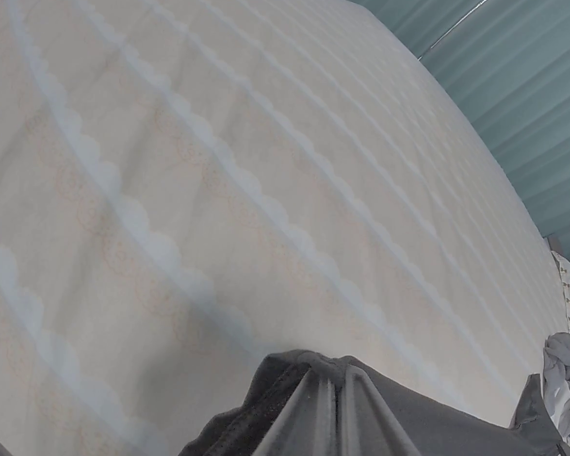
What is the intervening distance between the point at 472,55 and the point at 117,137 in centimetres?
143.2

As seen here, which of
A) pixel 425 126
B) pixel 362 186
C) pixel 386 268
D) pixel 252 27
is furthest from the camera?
pixel 425 126

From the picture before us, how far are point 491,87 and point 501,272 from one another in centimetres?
111.1

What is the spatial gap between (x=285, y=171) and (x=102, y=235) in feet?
0.463

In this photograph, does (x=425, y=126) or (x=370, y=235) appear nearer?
(x=370, y=235)

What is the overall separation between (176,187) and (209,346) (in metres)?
0.100

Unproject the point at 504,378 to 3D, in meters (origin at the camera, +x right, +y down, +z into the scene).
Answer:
(0.309, 0.220, 0.238)

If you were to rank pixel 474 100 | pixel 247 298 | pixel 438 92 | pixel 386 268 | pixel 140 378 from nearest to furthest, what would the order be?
pixel 140 378 < pixel 247 298 < pixel 386 268 < pixel 438 92 < pixel 474 100

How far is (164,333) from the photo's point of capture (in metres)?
0.125

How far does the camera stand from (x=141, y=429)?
97 mm

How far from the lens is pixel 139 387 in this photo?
0.107m

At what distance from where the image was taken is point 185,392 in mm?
115

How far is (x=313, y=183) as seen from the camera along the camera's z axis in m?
0.221

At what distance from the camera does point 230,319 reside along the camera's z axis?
0.469ft

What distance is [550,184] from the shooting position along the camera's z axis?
906mm

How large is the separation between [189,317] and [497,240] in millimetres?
572

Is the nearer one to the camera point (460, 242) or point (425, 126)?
point (460, 242)

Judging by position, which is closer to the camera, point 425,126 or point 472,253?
point 472,253

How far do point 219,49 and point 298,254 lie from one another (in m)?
0.241

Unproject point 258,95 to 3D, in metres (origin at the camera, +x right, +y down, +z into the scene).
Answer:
(-0.030, -0.132, 0.240)

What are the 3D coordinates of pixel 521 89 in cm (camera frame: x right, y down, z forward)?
(109.1, -70.4, 78.8)

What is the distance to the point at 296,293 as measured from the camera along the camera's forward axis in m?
0.169

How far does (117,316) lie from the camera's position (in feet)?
0.385
